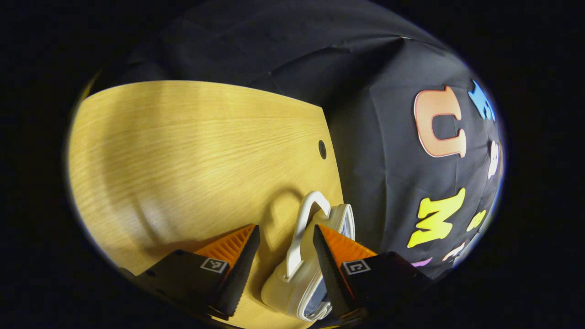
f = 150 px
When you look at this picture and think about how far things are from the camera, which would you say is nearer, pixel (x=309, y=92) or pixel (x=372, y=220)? pixel (x=309, y=92)
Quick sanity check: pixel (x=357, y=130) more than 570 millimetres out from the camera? nope
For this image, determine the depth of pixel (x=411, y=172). 366 millimetres
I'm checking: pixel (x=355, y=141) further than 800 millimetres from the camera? nope
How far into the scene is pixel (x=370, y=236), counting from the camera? 518 millimetres
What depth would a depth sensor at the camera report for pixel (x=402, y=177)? 385 millimetres
